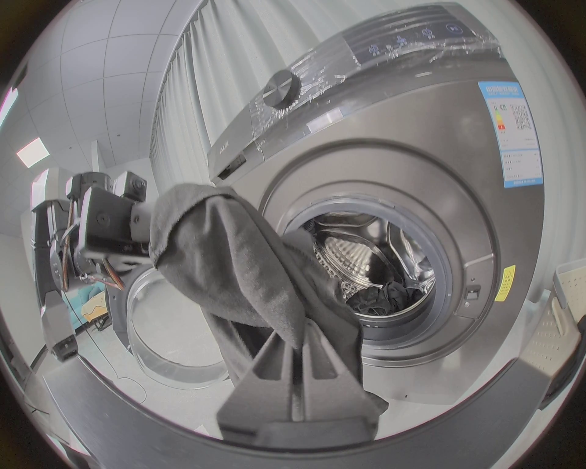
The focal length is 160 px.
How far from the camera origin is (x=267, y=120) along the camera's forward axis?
0.693 feet

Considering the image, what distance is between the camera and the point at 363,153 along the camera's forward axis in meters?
0.169

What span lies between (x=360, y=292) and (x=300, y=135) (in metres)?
0.525

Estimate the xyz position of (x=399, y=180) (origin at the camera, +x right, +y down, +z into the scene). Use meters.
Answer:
(0.124, -0.062, 0.159)

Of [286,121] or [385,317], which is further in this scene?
[385,317]

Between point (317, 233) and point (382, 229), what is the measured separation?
25.6 cm

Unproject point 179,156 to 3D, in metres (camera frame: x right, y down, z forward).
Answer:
(-1.350, -0.920, 1.507)

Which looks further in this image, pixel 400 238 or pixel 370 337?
pixel 400 238

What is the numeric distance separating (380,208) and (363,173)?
49 millimetres

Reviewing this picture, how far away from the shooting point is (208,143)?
1.012 meters

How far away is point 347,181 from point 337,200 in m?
0.029

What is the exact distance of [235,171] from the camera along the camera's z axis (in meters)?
0.313

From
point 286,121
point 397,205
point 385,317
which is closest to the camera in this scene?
point 397,205

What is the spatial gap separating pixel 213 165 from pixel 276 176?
211mm

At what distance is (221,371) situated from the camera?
0.316 metres

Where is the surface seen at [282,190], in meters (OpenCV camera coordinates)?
(-0.020, -0.076, 0.271)

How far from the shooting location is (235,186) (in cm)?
33.3

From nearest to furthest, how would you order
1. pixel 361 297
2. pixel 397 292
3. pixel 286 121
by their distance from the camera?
pixel 286 121
pixel 397 292
pixel 361 297

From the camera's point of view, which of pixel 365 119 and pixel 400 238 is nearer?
pixel 365 119

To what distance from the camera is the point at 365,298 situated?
471 millimetres

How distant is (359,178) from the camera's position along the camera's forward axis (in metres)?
0.189

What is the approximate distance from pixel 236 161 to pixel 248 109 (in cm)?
10.4

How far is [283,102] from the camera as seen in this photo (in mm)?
175
